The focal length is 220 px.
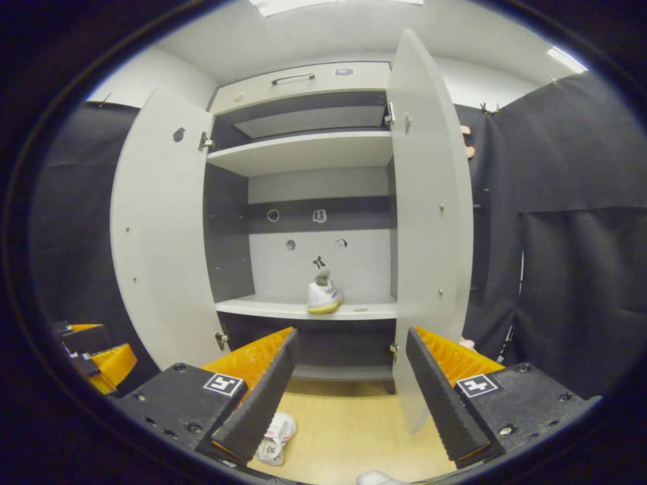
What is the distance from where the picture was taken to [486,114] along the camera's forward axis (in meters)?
0.76

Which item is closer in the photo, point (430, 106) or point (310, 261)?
point (430, 106)

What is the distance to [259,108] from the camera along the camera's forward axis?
48.2cm

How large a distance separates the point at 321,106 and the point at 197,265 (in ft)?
1.89

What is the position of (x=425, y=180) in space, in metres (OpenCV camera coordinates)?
(0.126, -0.090, 0.240)

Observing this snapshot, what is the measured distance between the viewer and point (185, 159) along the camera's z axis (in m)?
0.40

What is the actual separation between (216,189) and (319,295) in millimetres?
434

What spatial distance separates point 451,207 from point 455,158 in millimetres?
54

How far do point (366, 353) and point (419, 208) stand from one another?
500mm

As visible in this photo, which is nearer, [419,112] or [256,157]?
[419,112]

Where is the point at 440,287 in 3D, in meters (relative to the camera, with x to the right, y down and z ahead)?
(0.124, 0.056, 0.203)

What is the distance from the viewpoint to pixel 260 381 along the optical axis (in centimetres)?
8.0

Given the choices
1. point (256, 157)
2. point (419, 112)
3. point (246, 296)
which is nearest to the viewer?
point (419, 112)

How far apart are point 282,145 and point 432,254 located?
0.43 meters

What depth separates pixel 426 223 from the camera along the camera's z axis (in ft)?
0.82

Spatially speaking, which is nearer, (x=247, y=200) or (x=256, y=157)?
(x=256, y=157)

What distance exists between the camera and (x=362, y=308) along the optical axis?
0.49 meters

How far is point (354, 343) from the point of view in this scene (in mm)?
608

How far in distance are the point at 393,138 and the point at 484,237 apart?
0.80 meters

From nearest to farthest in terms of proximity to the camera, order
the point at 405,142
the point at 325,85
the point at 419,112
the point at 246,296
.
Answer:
1. the point at 419,112
2. the point at 405,142
3. the point at 325,85
4. the point at 246,296

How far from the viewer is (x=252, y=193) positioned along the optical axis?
737 millimetres

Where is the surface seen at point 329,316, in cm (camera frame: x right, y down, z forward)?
(1.1, 19.0, 46.1)

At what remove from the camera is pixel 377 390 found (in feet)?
1.58
